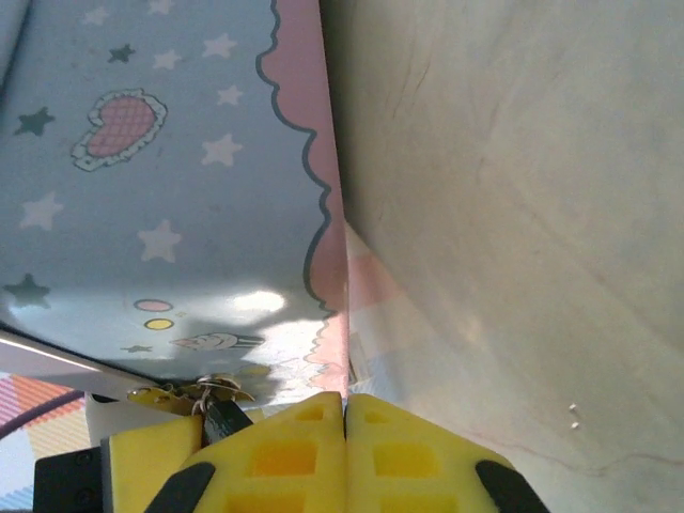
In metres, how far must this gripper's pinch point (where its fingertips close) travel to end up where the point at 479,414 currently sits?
0.053

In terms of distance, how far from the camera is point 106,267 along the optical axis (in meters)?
0.073

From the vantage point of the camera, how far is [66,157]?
0.261ft

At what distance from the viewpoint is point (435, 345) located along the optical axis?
0.146 metres

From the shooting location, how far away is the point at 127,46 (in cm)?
9.1

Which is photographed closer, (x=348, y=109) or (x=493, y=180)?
(x=493, y=180)

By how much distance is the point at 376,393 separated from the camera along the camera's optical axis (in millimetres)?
365

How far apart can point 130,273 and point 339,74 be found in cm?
11.0

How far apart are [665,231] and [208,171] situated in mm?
71

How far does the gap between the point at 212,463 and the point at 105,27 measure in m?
0.094

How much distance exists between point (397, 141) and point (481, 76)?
1.88 inches

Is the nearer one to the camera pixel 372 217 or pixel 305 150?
pixel 305 150

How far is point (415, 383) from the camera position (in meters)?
0.199

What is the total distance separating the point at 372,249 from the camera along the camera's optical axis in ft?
0.630

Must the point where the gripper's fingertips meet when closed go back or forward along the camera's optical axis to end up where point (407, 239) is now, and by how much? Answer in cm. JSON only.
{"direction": "forward", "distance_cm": 4.4}

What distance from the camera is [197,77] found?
8.9cm

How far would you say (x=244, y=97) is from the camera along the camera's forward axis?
0.087m

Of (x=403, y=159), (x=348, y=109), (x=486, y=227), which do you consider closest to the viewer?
(x=486, y=227)

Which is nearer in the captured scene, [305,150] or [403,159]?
[305,150]

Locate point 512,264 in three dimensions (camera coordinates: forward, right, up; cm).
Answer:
(7.9, 3.3, -0.1)

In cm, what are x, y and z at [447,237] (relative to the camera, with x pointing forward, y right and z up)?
(10.5, 2.7, 0.5)

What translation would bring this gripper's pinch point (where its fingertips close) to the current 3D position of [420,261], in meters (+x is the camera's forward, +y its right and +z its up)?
(0.039, 0.025, 0.034)

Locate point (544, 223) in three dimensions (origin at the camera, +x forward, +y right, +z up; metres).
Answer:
(0.066, 0.033, 0.005)

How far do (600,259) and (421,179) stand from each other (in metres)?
0.058

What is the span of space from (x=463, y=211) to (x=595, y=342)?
0.126 ft

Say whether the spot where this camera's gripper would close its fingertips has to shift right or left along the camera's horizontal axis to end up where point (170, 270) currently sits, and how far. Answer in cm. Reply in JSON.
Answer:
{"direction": "left", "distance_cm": 3.1}

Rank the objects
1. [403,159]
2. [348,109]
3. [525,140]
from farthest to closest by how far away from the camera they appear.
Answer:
[348,109], [403,159], [525,140]
